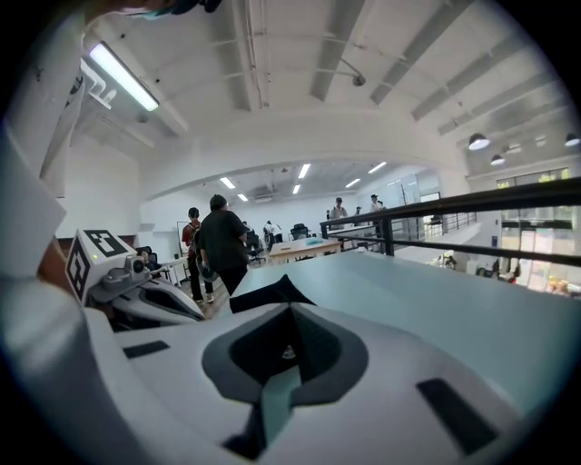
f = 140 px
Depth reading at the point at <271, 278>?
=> 0.68 m
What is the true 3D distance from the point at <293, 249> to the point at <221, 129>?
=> 2.67 m
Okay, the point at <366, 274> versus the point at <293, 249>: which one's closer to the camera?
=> The point at <366, 274>
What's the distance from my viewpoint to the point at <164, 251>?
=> 2.57 m
